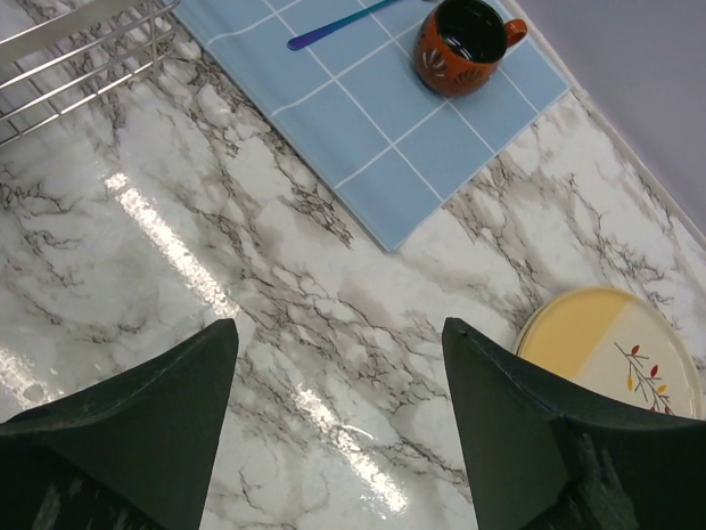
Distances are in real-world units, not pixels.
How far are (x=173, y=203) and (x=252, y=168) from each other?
2.75 inches

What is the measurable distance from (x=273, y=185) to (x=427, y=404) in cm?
22.4

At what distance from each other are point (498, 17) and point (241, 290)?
339 millimetres

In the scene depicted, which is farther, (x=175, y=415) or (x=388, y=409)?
(x=388, y=409)

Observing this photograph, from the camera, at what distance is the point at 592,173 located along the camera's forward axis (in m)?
0.481

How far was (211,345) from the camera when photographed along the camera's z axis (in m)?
0.125

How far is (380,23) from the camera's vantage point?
44.8 cm

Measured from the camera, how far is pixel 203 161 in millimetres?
368

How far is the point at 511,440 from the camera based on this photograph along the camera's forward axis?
0.277ft

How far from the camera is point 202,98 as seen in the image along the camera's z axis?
38.0 cm

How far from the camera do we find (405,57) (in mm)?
446

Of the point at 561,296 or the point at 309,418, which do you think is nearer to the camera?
the point at 309,418

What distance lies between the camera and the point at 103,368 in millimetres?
314

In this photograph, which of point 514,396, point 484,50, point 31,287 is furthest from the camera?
point 484,50

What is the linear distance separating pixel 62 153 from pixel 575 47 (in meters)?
0.522

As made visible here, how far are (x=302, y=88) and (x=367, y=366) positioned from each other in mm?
252

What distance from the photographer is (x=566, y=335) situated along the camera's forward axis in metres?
0.405

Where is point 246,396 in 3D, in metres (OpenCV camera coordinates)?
(-0.080, 0.099, 0.335)

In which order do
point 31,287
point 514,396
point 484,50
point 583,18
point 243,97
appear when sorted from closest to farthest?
point 514,396
point 31,287
point 243,97
point 484,50
point 583,18

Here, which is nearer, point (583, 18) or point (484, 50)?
point (484, 50)

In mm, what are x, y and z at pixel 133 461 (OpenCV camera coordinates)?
(-41, 36, 82)

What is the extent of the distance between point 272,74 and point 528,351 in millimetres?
334

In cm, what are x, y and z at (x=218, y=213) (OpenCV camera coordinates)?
(-10.9, -4.1, 36.1)
